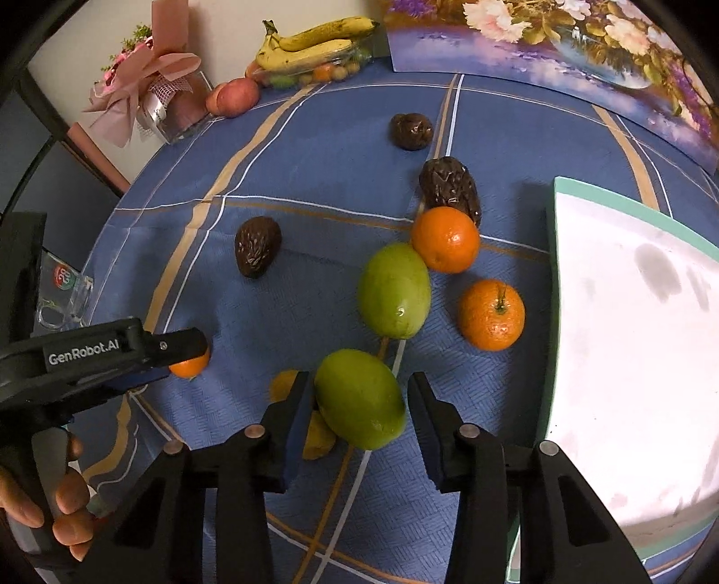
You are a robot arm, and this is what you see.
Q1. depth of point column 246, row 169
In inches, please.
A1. 9.8in

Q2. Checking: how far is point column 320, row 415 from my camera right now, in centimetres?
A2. 12.6cm

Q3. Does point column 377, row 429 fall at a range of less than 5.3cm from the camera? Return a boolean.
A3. false

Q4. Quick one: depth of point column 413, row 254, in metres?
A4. 0.132m

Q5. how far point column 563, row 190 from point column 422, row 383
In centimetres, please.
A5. 15.3cm

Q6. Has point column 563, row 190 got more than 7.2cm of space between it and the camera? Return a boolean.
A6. true

